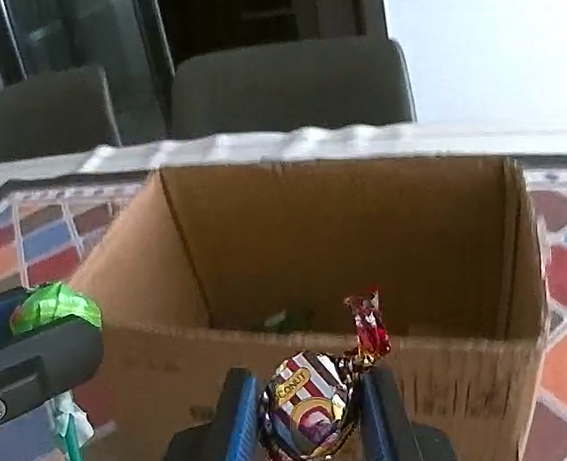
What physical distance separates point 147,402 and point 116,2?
168.3cm

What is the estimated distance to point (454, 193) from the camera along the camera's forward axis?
1.008ft

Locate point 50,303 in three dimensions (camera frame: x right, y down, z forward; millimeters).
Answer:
(-62, 19, 134)

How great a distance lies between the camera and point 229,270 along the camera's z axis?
1.287ft

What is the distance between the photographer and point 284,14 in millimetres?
3278

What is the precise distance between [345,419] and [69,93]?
998 millimetres

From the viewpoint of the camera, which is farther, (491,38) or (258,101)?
(491,38)

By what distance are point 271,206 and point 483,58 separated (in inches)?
47.51

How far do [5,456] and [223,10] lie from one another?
3414 mm

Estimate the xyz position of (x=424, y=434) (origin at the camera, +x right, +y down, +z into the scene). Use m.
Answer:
(0.025, 0.037, 0.092)

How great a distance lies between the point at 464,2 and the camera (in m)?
1.259

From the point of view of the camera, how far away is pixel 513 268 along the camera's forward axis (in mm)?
291

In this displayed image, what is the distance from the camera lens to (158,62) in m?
1.691

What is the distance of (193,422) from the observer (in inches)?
10.49

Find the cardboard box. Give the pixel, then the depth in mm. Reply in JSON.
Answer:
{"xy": [328, 248], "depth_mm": 356}

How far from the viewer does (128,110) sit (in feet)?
6.109

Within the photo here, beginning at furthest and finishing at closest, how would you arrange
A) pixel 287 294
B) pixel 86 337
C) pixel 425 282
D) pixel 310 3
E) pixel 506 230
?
pixel 310 3 > pixel 287 294 > pixel 425 282 > pixel 506 230 > pixel 86 337

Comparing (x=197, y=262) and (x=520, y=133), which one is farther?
(x=520, y=133)

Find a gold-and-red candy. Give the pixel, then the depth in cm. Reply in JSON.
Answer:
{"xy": [308, 411], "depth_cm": 11.1}
